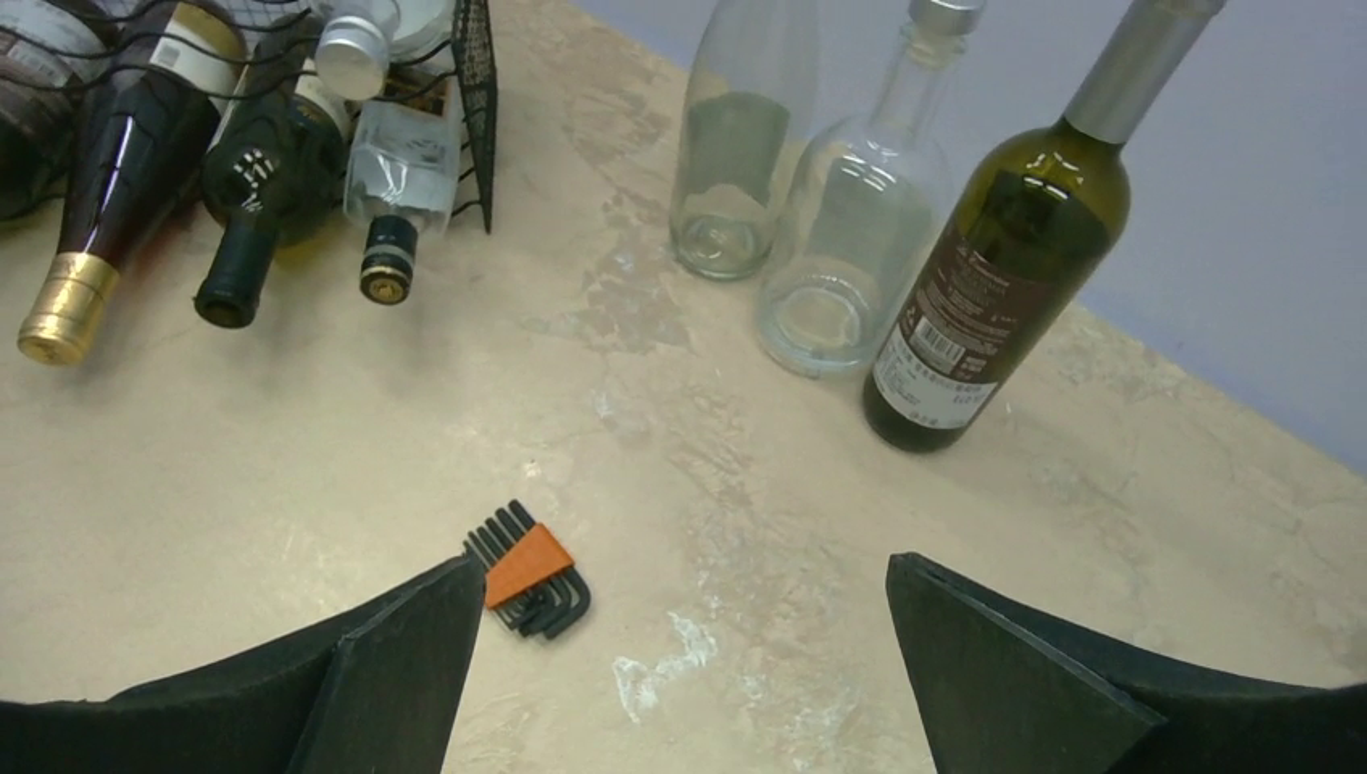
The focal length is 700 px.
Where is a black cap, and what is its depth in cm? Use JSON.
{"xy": [390, 241], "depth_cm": 41.8}
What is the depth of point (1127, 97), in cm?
27.7
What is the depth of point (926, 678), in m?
0.122
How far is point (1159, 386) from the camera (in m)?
0.526
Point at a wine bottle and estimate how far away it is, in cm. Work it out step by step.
Pixel: (1042, 210)
Edges: (980, 163), (1102, 257)
Apparent size = sqrt((1102 - 980)**2 + (257 - 163)**2) = 154 px
Physical size ~ 7.1 cm
Depth = focal length * physical size / apparent size = 700 * 7.1 / 154 = 32.3 cm
